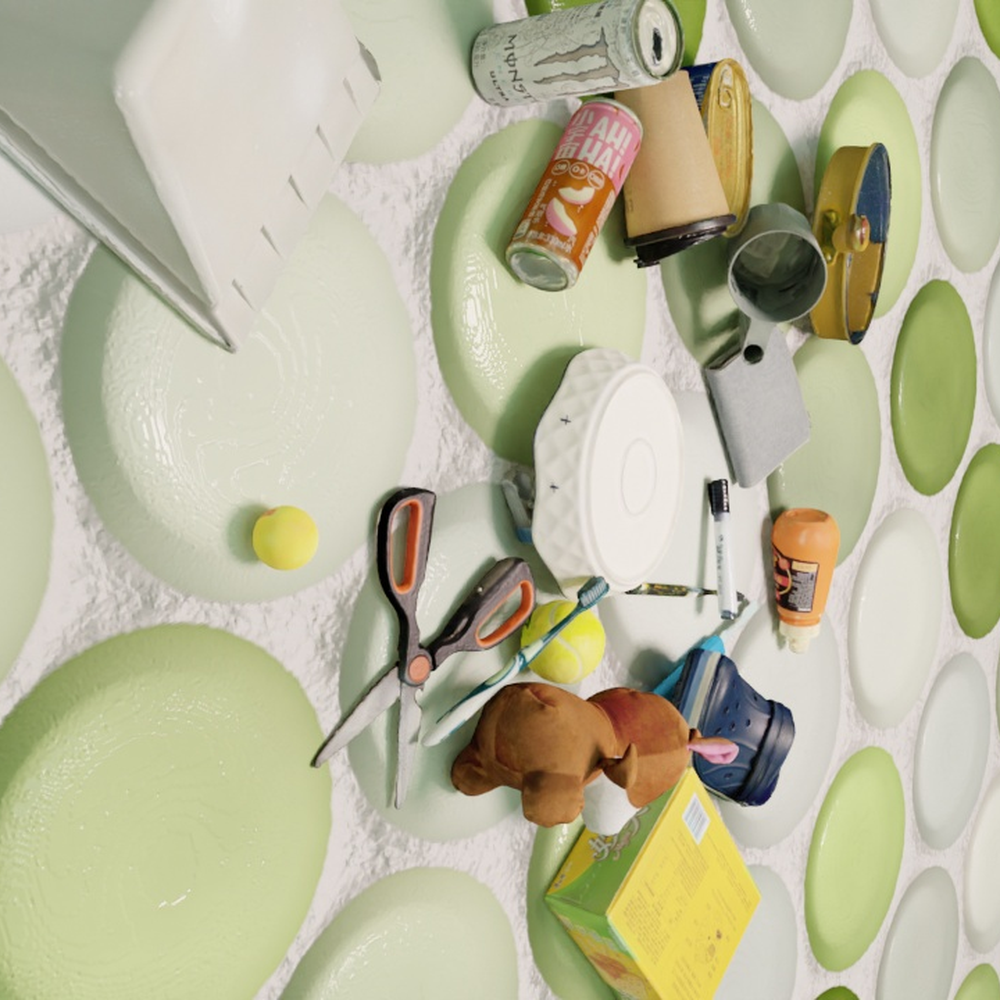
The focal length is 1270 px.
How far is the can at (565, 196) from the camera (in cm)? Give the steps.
Edge pixels: (618, 103), (530, 286)
Real size across the line of sight ≈ 15.3 cm
Apparent size = √((618 - 530)² + (286 - 103)²) = 203 px
Depth = focal length × real size / apparent size = 1270 × 15.3 / 203 = 95.7 cm
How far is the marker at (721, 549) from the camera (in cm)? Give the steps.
Edge pixels: (717, 479), (728, 621)
Real size across the line of sight ≈ 13.3 cm
Apparent size = √((728 - 717)² + (621 - 479)²) = 142 px
Depth = focal length × real size / apparent size = 1270 × 13.3 / 142 = 119.0 cm
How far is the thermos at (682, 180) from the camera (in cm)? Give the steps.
Edge pixels: (632, 89), (686, 249)
Real size across the line of sight ≈ 13.6 cm
Apparent size = √((686 - 632)² + (249 - 89)²) = 169 px
Depth = focal length × real size / apparent size = 1270 × 13.6 / 169 = 102.2 cm
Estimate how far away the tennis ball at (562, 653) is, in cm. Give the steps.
Edge pixels: (563, 599), (563, 685)
Real size across the line of sight ≈ 6.7 cm
Apparent size = 685 - 599 = 86 px
Depth = focal length × real size / apparent size = 1270 × 6.7 / 86 = 98.9 cm
